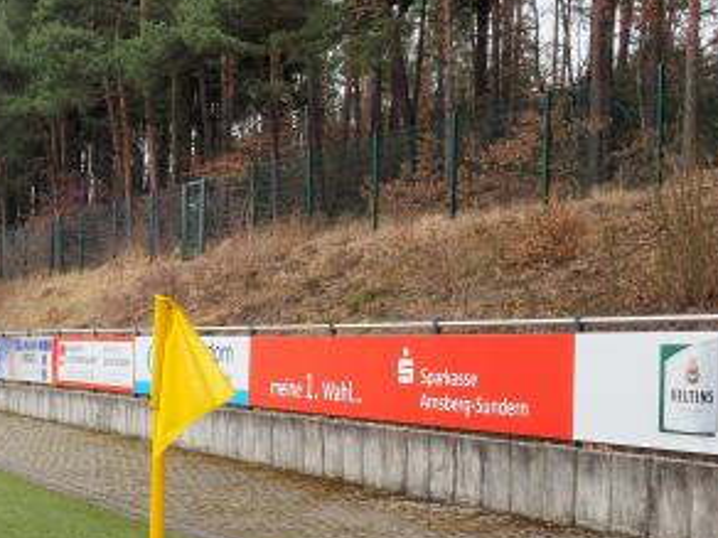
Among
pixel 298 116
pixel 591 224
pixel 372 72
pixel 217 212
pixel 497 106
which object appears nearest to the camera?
pixel 591 224

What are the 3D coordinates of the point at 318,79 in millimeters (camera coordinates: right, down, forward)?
(-1291, -5791, 36966)

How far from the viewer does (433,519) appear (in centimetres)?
1072

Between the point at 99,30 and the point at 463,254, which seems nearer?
the point at 463,254

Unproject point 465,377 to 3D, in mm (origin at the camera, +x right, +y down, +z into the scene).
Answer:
(1029, 1054, 11541)

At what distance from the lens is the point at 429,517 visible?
35.6ft

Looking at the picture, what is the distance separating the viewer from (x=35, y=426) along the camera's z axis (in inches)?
846

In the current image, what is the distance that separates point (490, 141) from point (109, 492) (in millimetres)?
11171

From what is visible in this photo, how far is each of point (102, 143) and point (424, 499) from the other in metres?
44.8

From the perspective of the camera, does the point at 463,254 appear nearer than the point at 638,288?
No

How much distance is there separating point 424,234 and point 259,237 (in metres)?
6.86

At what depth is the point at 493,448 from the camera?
11120 millimetres

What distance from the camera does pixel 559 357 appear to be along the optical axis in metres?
10.6

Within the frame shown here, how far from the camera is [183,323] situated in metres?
4.47

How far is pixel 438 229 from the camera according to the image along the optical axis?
21132 mm

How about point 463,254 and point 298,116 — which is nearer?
point 463,254

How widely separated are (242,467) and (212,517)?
153 inches

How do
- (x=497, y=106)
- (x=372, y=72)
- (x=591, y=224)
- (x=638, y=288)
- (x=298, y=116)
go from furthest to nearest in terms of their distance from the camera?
(x=298, y=116)
(x=372, y=72)
(x=497, y=106)
(x=591, y=224)
(x=638, y=288)

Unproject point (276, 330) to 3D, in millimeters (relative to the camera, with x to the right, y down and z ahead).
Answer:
(-1105, 823, 15767)

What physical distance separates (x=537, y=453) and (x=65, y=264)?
2998 cm

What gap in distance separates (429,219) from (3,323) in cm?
2019

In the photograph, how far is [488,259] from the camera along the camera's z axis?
739 inches

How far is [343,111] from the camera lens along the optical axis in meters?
48.6
